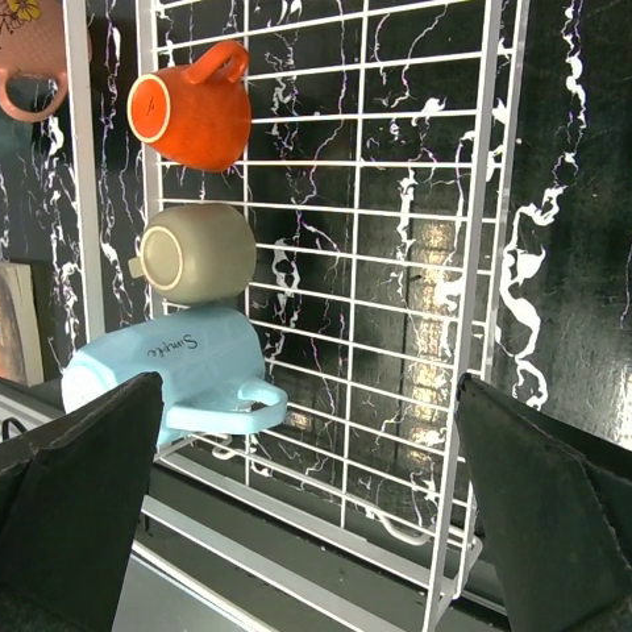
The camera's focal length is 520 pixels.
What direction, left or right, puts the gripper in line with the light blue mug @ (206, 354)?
Easy: left.
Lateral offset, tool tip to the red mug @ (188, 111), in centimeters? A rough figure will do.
From here, 7cm left.
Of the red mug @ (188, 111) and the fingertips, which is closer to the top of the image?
The red mug @ (188, 111) is closer to the top edge than the fingertips.
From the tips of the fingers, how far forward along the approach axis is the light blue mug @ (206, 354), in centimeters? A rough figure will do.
11cm or so.
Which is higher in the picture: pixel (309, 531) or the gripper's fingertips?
In the picture, the gripper's fingertips appear higher than pixel (309, 531).
